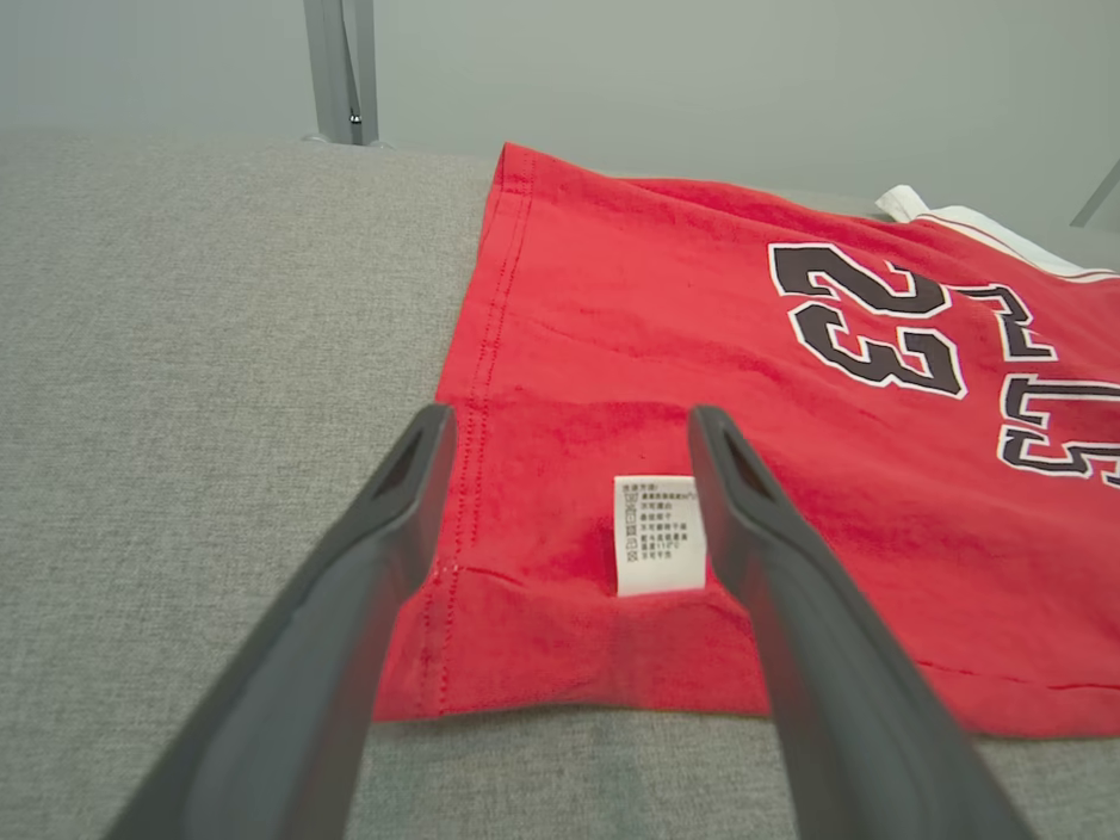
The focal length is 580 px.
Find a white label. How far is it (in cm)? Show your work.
Pixel: (660, 533)
Edge pixels: (656, 476), (663, 592)
Size in the image = √((663 - 656)² + (592 - 476)²) = 116 px
True size ≈ 3.0 cm
Distance = focal length × true size / size in the image = 580 × 3.0 / 116 = 15.0 cm
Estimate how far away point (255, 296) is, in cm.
22.6
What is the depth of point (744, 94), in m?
0.627
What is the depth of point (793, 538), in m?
0.074
